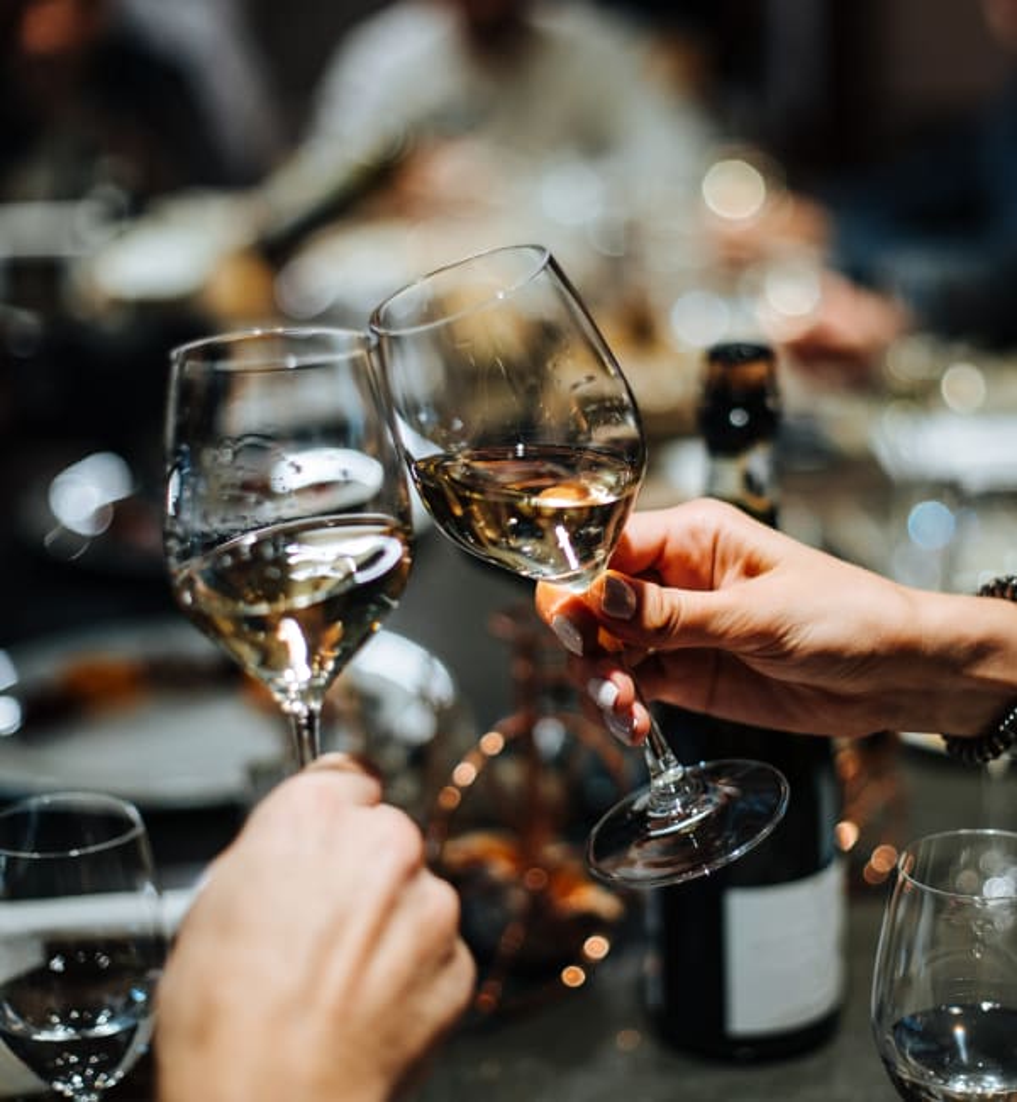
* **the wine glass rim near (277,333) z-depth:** 78 centimeters
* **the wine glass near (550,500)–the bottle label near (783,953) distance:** 20 centimeters
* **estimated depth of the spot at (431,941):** 65 centimeters
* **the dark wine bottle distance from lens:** 81 centimeters
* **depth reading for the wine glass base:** 77 centimeters
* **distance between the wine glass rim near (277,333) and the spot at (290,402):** 3 centimeters
